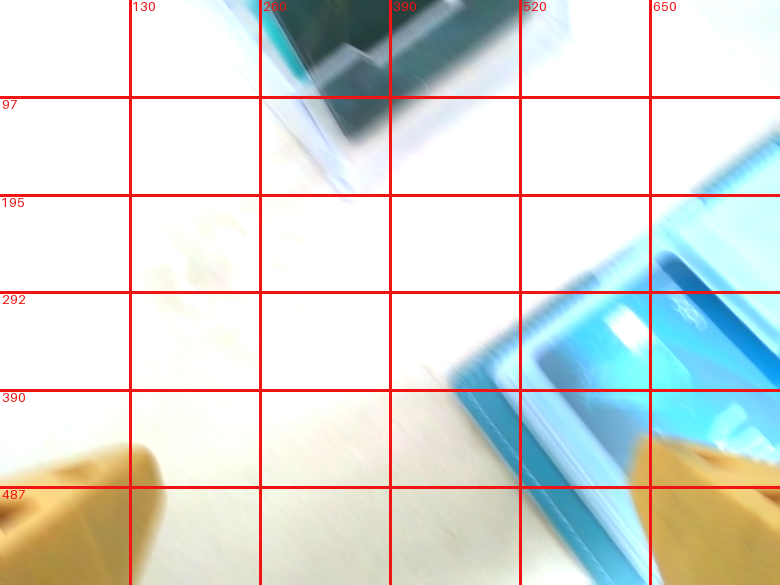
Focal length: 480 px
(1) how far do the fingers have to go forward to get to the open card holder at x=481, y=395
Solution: Approximately 51mm
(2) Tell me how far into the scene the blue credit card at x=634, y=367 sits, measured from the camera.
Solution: Approximately 136mm
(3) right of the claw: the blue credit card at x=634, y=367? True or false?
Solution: True
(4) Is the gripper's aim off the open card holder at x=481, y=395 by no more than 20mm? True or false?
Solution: False
